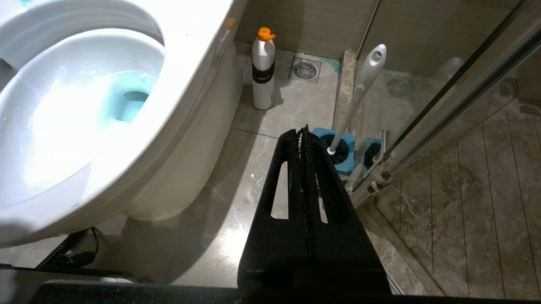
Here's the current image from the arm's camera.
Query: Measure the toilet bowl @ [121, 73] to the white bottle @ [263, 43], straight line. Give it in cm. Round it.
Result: Straight line: 32 centimetres.
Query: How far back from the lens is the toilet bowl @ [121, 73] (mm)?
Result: I'd say 562 millimetres.
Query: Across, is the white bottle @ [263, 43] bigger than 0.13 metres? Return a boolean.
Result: false
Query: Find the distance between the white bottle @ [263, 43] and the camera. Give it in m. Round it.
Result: Around 0.63 metres.
